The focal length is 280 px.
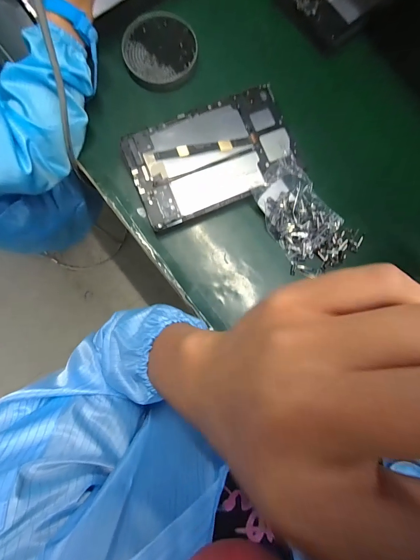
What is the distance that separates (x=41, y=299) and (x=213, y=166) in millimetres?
1071

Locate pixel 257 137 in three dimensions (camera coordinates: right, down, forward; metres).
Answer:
(0.069, -0.209, 0.413)

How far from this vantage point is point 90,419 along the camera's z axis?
0.766 ft

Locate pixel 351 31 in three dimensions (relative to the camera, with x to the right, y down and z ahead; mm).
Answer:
(231, -405, 457)

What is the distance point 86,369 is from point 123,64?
0.459 meters

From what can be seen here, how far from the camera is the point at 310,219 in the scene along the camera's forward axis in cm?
40.9

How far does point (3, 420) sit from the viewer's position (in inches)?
9.63

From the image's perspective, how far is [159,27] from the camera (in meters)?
0.445

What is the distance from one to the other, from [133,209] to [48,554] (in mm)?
378

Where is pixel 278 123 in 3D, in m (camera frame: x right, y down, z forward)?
(0.102, -0.234, 0.418)

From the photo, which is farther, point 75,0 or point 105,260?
point 105,260

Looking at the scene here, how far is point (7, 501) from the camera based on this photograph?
0.534ft

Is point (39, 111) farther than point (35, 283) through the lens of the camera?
No

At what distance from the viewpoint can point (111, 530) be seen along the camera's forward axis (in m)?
0.168

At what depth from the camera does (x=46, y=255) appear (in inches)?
46.30

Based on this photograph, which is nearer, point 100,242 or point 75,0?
point 75,0

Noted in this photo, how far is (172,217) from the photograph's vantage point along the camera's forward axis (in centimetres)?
40.0

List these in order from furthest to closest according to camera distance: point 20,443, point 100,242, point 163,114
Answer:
point 100,242
point 163,114
point 20,443

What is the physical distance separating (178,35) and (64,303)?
1.041m

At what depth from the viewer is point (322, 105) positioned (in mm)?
503

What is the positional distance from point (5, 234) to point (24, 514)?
0.560 m

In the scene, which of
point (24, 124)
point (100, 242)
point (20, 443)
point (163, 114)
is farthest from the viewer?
point (100, 242)

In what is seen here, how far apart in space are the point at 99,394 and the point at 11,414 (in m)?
0.077
